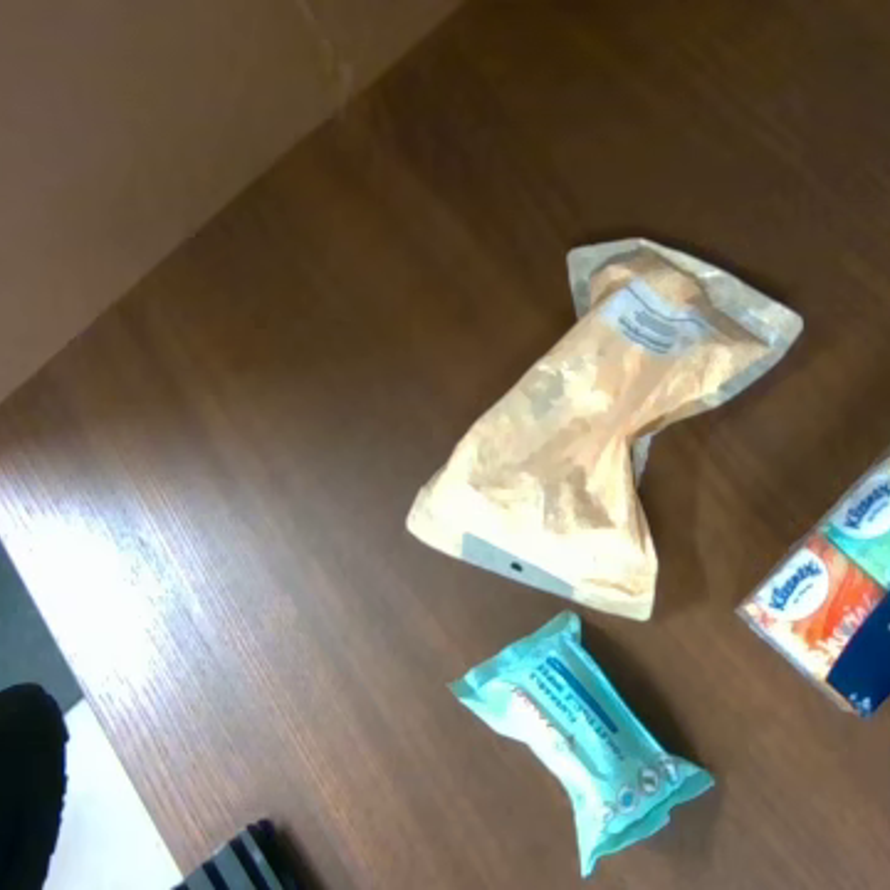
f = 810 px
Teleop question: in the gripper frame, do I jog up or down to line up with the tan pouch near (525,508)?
In gripper coordinates, pointing straight at the tan pouch near (525,508) requires the gripper to move down.
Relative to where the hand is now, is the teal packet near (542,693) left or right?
Right, that's it.
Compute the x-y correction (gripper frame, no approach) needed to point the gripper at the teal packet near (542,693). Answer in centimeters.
It's 1.5 cm to the right and 22.0 cm down.
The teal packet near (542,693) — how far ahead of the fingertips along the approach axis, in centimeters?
24.1 cm from the fingertips.
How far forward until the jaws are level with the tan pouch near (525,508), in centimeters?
It's 31.2 cm.
